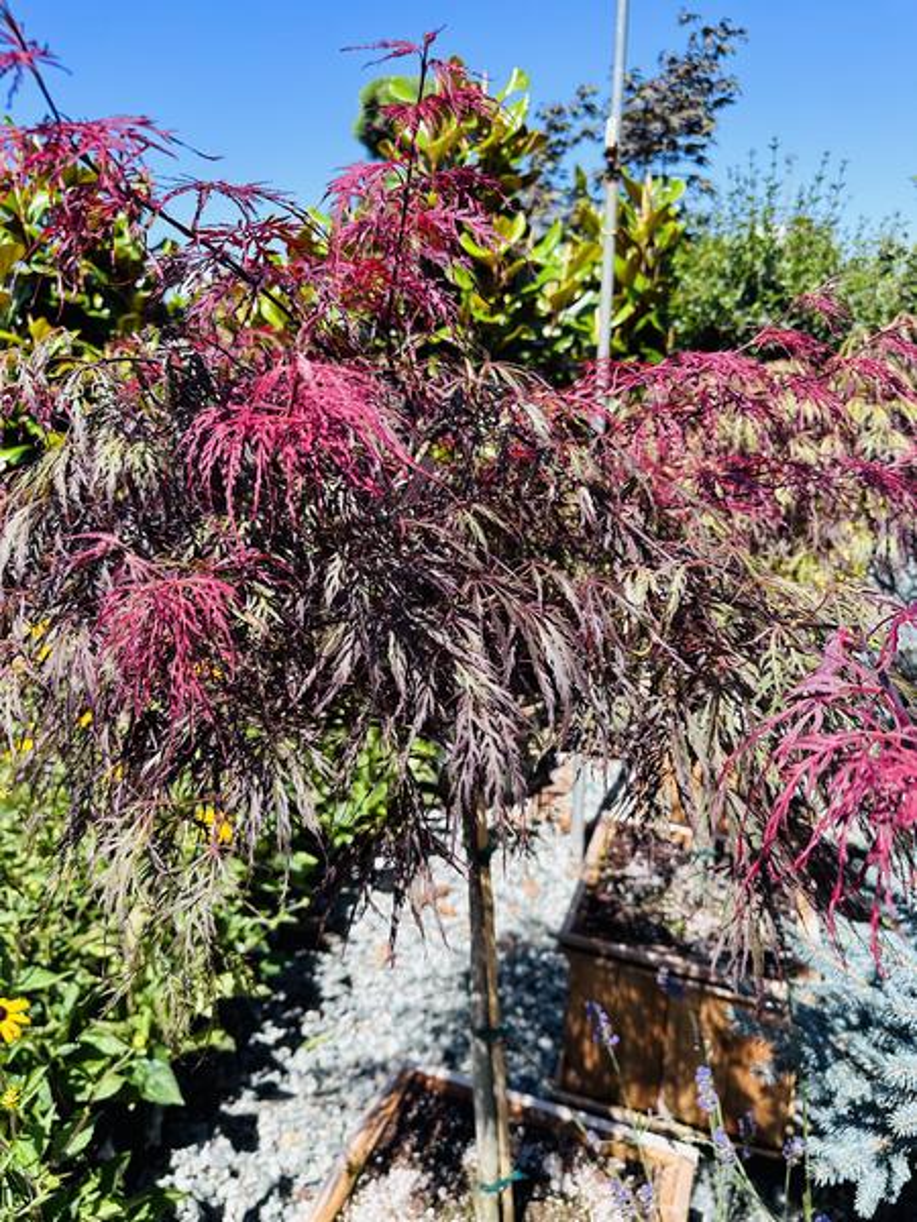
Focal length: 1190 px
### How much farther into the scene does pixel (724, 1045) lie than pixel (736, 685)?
0.59 m

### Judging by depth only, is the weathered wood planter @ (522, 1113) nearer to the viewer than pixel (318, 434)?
No

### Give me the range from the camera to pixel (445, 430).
1.37 m

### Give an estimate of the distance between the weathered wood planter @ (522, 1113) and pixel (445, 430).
1.09 m

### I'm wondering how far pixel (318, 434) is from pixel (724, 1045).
1.25 m

